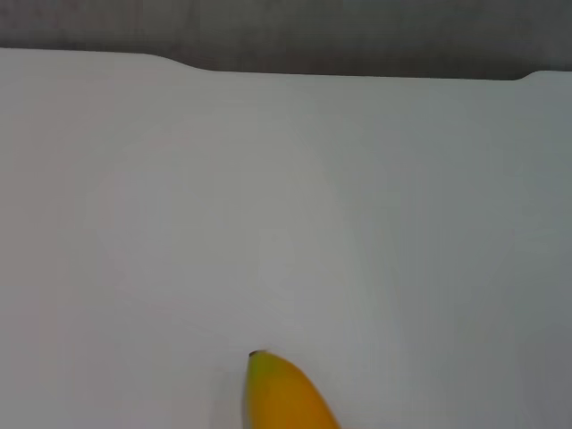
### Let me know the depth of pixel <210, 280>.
27.9 centimeters

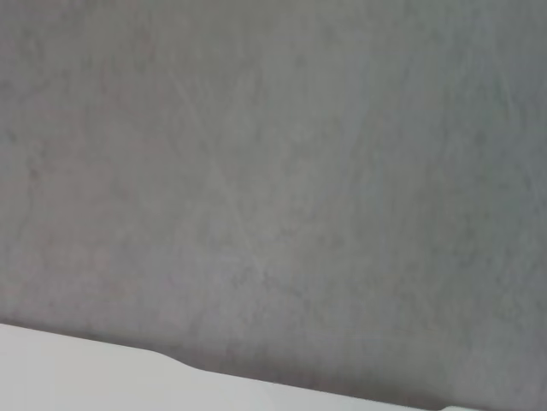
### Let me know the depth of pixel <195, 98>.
48.2 centimeters

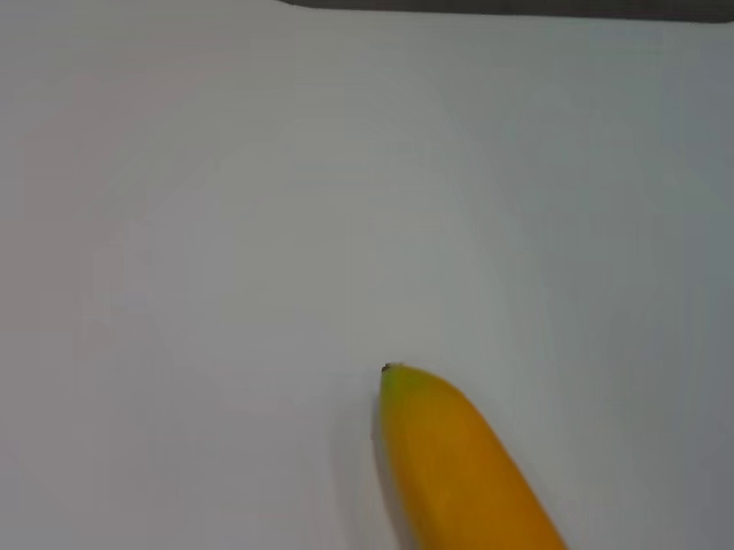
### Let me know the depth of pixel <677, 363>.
25.3 centimeters

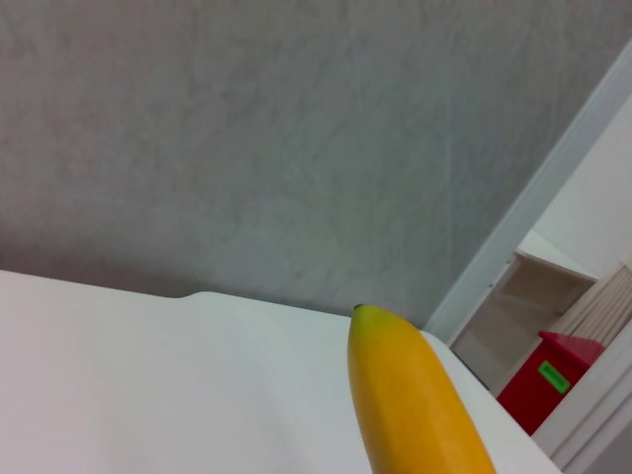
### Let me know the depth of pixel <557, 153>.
69.6 centimeters

